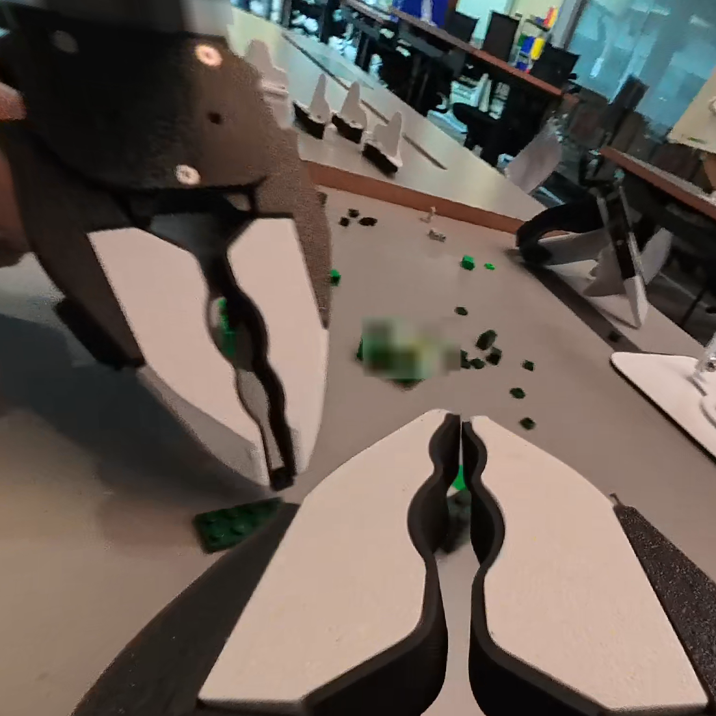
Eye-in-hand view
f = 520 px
[INFO] measured depth of point (668, 112): 4495 mm
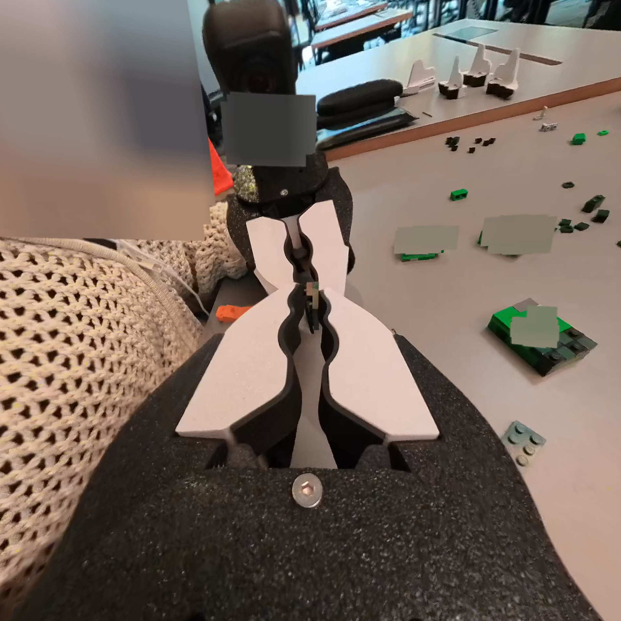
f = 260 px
[INFO] measured depth of point (619, 24): 1963 mm
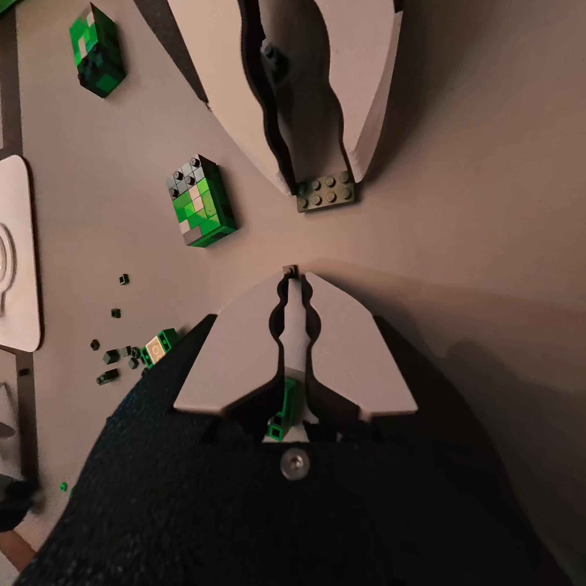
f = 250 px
[INFO] measured depth of point (145, 246): 204 mm
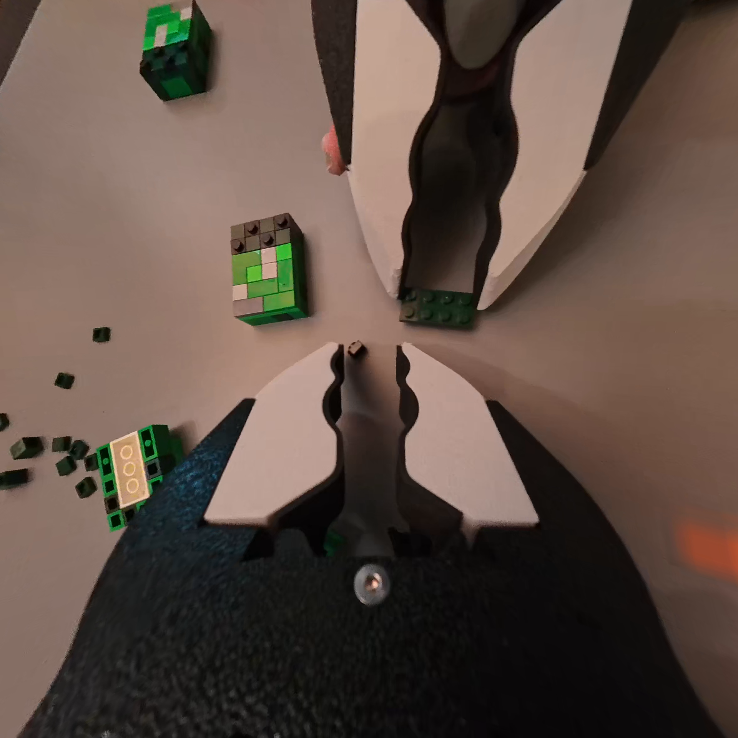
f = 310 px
[INFO] measured depth of point (387, 25): 90 mm
